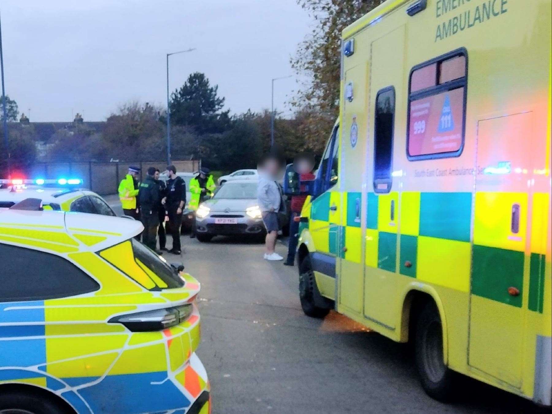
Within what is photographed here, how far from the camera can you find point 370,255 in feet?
19.3

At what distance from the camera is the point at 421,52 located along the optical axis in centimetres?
511

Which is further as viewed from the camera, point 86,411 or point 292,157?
point 292,157

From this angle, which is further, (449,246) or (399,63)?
(399,63)

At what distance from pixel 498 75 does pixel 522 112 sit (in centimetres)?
36

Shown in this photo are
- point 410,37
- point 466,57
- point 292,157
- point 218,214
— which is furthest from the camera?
point 218,214

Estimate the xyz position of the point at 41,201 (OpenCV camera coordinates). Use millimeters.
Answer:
(-1445, -35, 4262)

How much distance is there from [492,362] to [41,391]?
2542 mm

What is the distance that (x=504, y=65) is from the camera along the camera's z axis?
4.06 m

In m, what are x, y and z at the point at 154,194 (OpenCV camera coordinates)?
(-2.27, -0.23, 12.90)

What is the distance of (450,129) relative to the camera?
4656 mm

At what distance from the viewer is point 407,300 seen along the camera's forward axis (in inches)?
207

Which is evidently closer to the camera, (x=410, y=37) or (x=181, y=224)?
(x=410, y=37)

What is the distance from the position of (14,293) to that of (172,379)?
89 cm

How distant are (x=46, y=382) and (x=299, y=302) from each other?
6080 millimetres

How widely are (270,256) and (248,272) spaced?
5.09 feet

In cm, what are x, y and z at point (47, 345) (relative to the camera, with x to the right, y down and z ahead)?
(-108, 66, 328)

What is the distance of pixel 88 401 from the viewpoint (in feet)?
11.0

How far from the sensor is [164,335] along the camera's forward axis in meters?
3.48

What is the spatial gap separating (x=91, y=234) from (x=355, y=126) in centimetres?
341

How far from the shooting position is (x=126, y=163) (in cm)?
4859

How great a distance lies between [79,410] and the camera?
3.34 meters

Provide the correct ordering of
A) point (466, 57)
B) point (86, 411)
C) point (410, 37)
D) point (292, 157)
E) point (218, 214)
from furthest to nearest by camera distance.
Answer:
point (218, 214) → point (292, 157) → point (410, 37) → point (466, 57) → point (86, 411)
